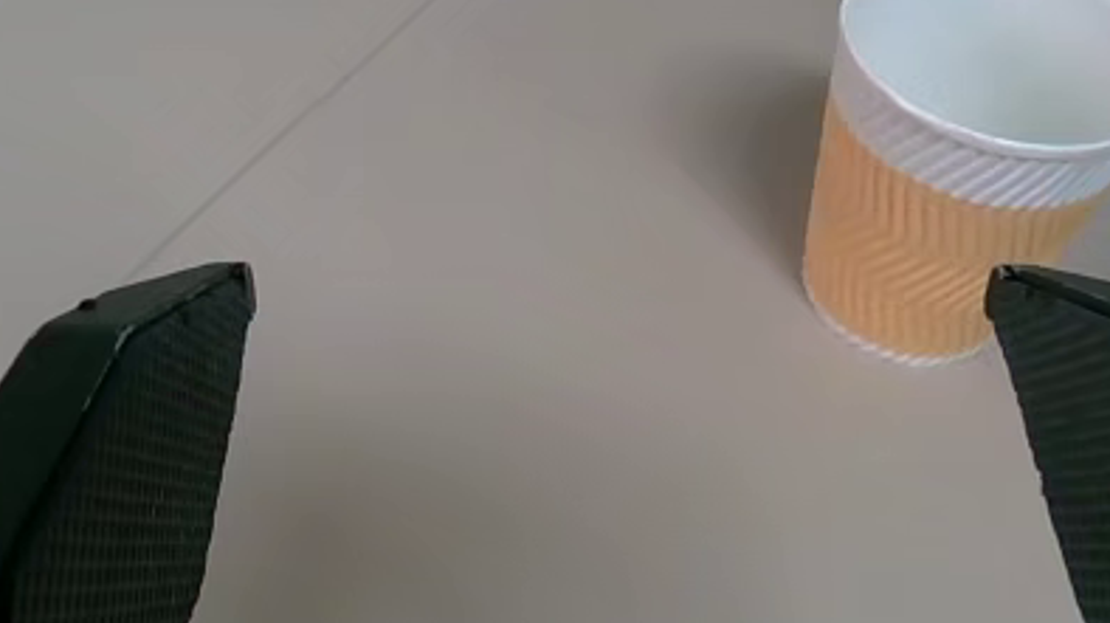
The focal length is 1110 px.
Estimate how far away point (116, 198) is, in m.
0.329
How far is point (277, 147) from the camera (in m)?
0.343
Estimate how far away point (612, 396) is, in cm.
28.1
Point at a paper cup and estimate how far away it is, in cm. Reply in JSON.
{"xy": [1001, 83], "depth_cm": 27.9}
